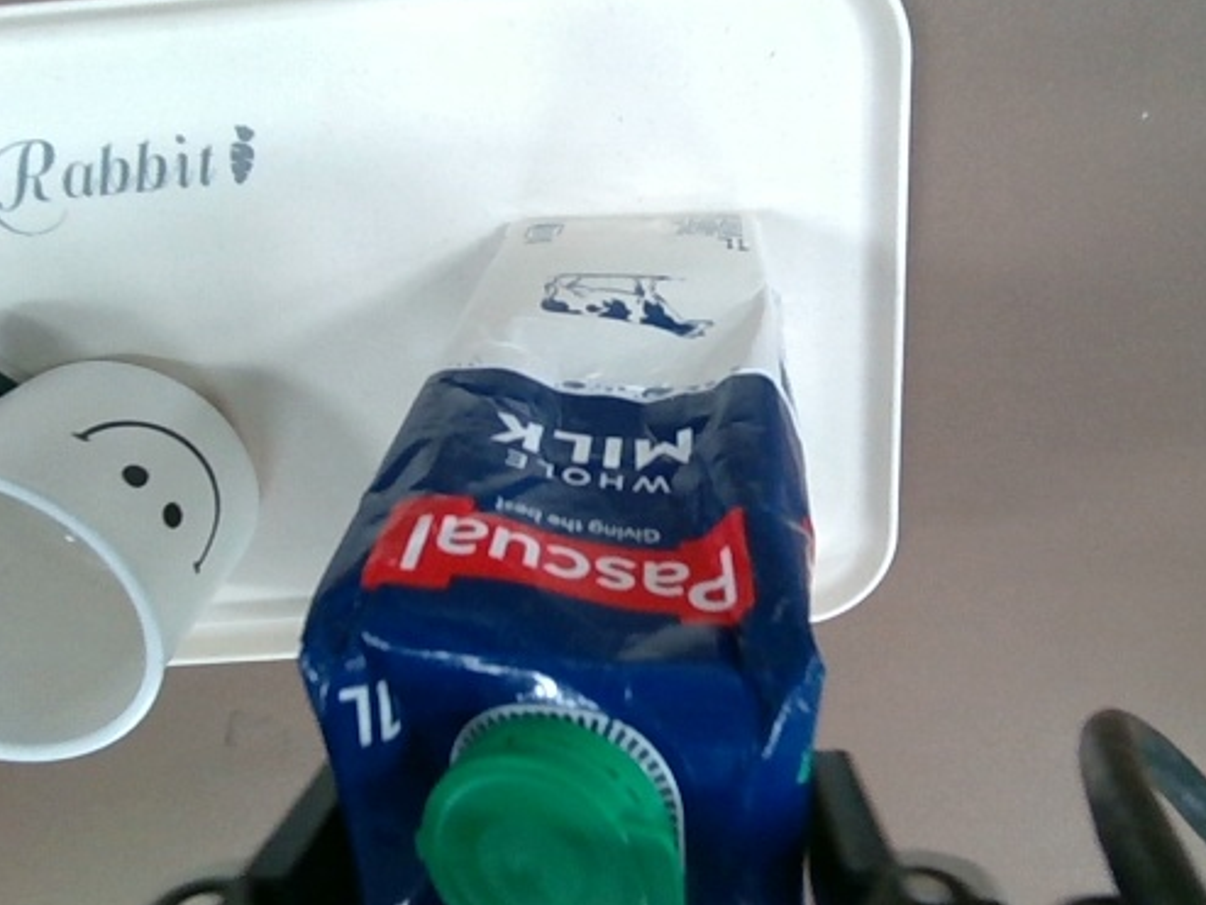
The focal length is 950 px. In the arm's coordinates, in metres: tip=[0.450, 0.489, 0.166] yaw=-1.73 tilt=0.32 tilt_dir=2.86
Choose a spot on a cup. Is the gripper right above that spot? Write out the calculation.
Cup: at (1, 613)
Going straight down, the gripper lands at: (587, 784)
Offset right in the image ≈ -0.186 m
Offset up in the image ≈ -0.039 m (measured in the arm's xy plane; from this camera angle, the point appears above the landing spot)
Image right, in the arm's axes = (cos(yaw), sin(yaw)) = (cos(-1.73), sin(-1.73)) = (-0.159, -0.987)
Image up, in the arm's axes = (-sin(yaw), cos(yaw)) = (0.987, -0.159)
Move = offset right * image right + offset up * image up = -0.186 * (-0.159, -0.987) + (-0.039) * (0.987, -0.159) = (-0.009, 0.190) m
Target = tip + move = (0.450, 0.489) + (-0.009, 0.190) = (0.441, 0.679) m
Distance to move = sqrt((-0.009)^2 + 0.190^2) = 0.190 m
Lined up (within 0.02 m)? 0.190 >= 0.02, so no
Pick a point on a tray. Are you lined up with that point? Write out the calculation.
Tray: at (245, 191)
Going straight down, the gripper lands at: (587, 784)
Offset right in the image ≈ -0.116 m
Offset up in the image ≈ 0.074 m
Image right, in the arm's axes = (cos(yaw), sin(yaw)) = (cos(-1.73), sin(-1.73)) = (-0.159, -0.987)
Image up, in the arm's axes = (-sin(yaw), cos(yaw)) = (0.987, -0.159)
Move = offset right * image right + offset up * image up = -0.116 * (-0.159, -0.987) + 0.074 * (0.987, -0.159) = (0.091, 0.103) m
Target = tip + move = (0.450, 0.489) + (0.091, 0.103) = (0.541, 0.592) m
Distance to move = sqrt(0.091^2 + 0.103^2) = 0.137 m
Lined up (within 0.02 m)? 0.137 >= 0.02, so no
